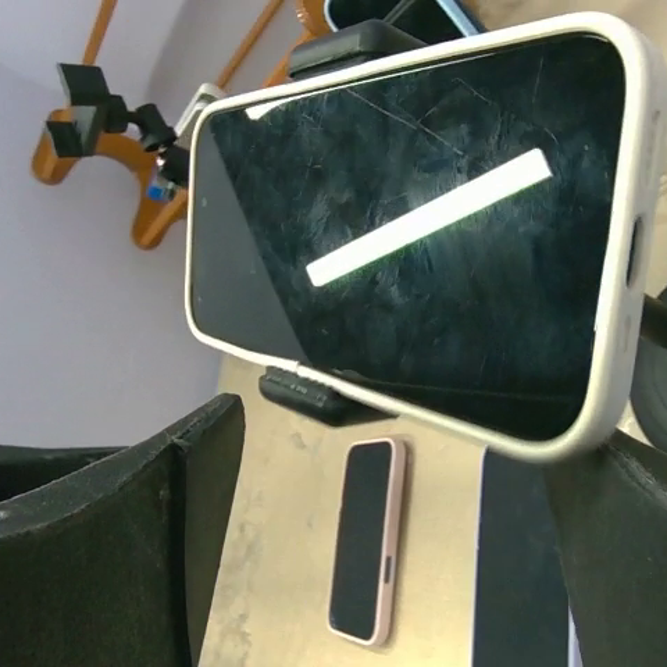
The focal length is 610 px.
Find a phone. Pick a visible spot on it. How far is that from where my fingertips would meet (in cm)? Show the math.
Where the fingertips would meet: pixel (389, 405), depth ≈ 15.0 cm
Phone: pixel (423, 186), depth ≈ 12.5 cm
Ahead = object depth − fingertip depth = 12.5 − 15.0 = -2.5 cm
Right of the fingertips ≈ 0.7 cm
Down from the fingertips ≈ -4.8 cm
Straight-line distance = √(ahead² + right² + down²) = √((-2.5)² + 0.7² + (-4.8)²) = 5.5 cm
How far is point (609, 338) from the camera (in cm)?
9.8
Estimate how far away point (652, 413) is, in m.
0.304
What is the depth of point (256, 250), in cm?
16.6
